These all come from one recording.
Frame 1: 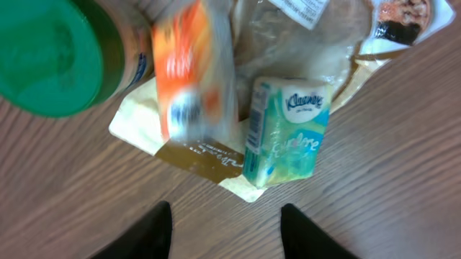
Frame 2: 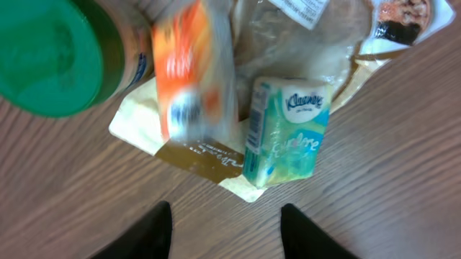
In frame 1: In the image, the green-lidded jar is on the left.
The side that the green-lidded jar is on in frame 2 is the left.
